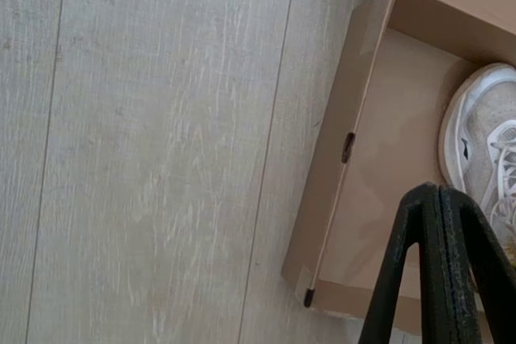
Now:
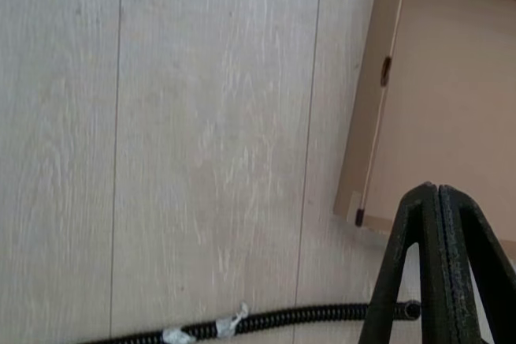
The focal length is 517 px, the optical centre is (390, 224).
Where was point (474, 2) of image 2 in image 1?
[443, 67]
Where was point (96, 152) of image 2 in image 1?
[17, 203]
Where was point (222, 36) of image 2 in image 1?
[173, 84]
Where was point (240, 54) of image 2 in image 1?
[192, 105]
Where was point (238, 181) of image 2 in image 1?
[180, 238]
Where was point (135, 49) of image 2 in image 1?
[71, 92]
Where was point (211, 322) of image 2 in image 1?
out of view
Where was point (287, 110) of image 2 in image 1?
[239, 166]
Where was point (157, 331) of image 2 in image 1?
out of view
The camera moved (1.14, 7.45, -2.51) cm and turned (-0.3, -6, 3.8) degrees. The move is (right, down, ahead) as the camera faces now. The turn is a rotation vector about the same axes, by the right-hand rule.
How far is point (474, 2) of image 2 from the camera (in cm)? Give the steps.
In image 1: (443, 67)
Lens distortion: small
Corrected for the turn = (443, 67) rotated by (0.3, 6, -3.8) degrees = (488, 57)
Shift in y = 57 − 2 = 55 px
Pixels from centre = 57 − 224 = -167 px
Depth = (focal length × move down − pixels from centre × move ahead) ÷ shift = (517 × 7.45 − (-167) × (-2.51)) ÷ 55 = (3851.65 − 419.17) ÷ 55 = 3432.48 ÷ 55 = 62.4 cm
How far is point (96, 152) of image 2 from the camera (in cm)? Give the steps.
In image 1: (17, 203)
Lens distortion: small
Corrected for the turn = (17, 203) rotated by (0.3, 6, -3.8) degrees = (93, 223)
Shift in y = 223 − 152 = 71 px
Pixels from centre = 223 − 224 = -1 px
Depth = (focal length × move down − pixels from centre × move ahead) ÷ shift = (517 × 7.45 − (-1) × (-2.51)) ÷ 71 = (3851.65 − 2.51) ÷ 71 = 3849.14 ÷ 71 = 54.2 cm
